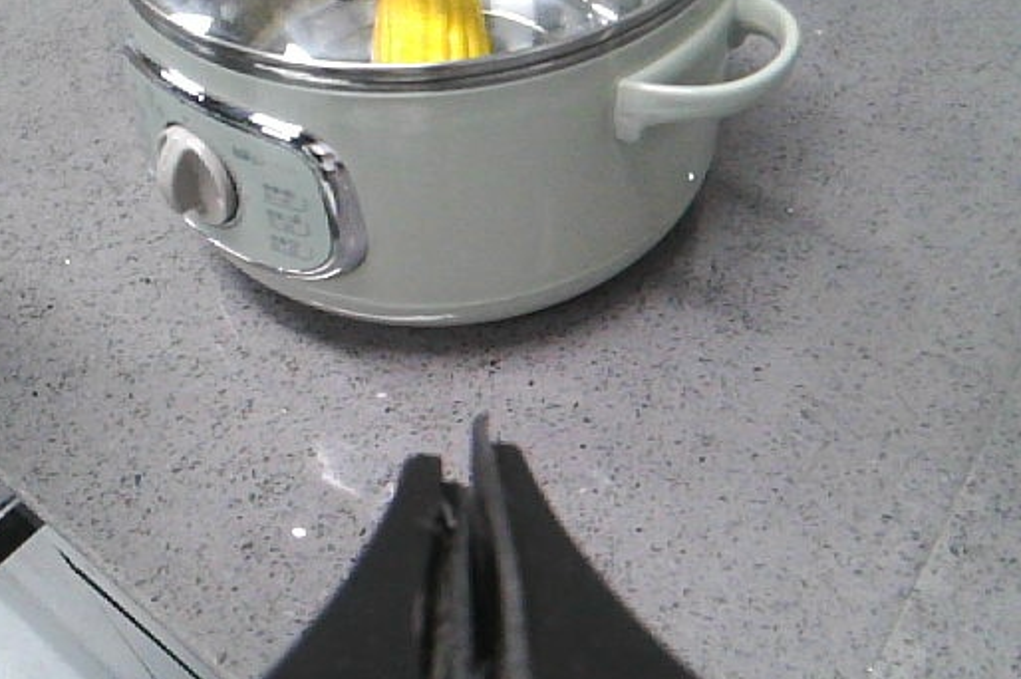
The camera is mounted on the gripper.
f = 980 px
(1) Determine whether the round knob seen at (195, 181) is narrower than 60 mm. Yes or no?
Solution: Yes
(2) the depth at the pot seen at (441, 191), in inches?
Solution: 12.9 in
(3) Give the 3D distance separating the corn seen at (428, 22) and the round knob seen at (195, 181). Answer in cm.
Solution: 11.7 cm
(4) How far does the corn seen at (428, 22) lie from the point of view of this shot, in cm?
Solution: 39.9 cm
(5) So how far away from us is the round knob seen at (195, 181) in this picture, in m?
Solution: 0.355 m
